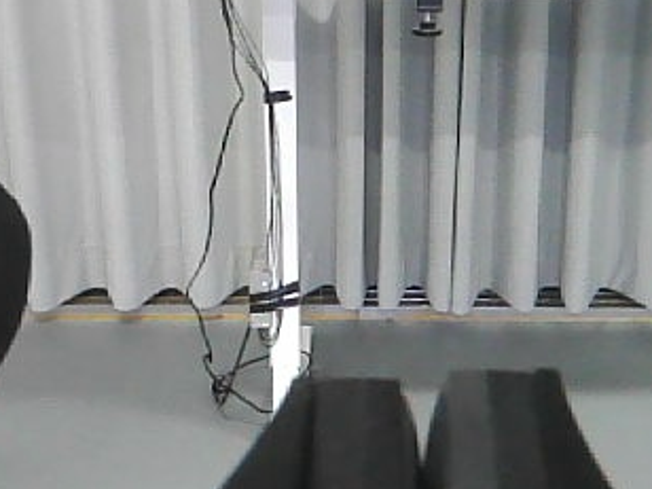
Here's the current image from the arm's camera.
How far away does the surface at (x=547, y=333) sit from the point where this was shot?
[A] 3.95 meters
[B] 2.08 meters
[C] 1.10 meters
B
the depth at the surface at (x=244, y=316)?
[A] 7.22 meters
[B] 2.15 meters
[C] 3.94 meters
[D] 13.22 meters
B
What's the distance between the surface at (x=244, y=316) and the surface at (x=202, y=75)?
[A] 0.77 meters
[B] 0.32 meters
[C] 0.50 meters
C
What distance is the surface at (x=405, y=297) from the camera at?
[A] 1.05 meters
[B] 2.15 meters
B
